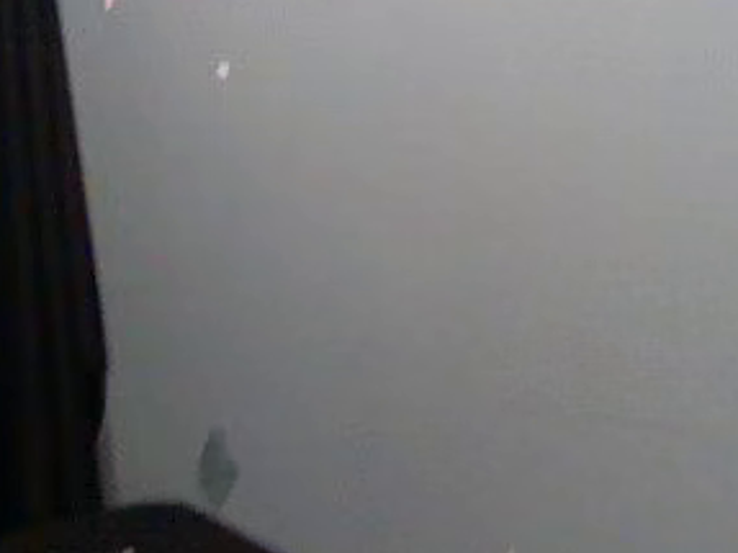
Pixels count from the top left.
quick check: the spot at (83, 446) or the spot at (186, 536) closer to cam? The spot at (186, 536).
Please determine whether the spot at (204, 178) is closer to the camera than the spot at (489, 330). No.
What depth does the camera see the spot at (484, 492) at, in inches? 23.6 inches.
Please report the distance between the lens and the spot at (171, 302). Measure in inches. 34.4 inches.
